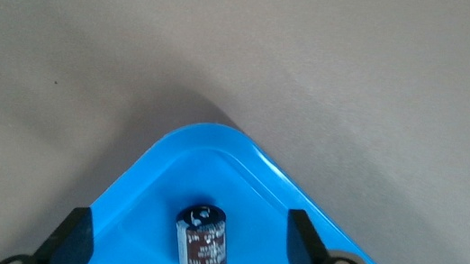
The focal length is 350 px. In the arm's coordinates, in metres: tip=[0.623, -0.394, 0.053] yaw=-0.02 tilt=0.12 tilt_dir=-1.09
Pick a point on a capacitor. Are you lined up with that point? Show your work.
Capacitor: pixel (202, 222)
Where the gripper would land: (190, 180)
Gap right in the picture ≈ 0.006 m
Gap up in the picture ≈ -0.018 m
Picture right, in the arm's axes = (cos(yaw), sin(yaw)) = (cos(-0.02), sin(-0.02)) = (1.000, -0.020)
Picture up, in the arm's axes = (-sin(yaw), cos(yaw)) = (0.020, 1.000)
Move = gap right * picture right + gap up * picture up = 0.006 * (1.000, -0.020) + (-0.018) * (0.020, 1.000) = (0.006, -0.018) m
Goal = tip + move = (0.623, -0.394) + (0.006, -0.018) = (0.629, -0.412) m
Length of the move = sqrt(0.006^2 + (-0.018)^2) = 0.019 m
Lined up (within 0.02 m)? 0.019 < 0.02, so yes
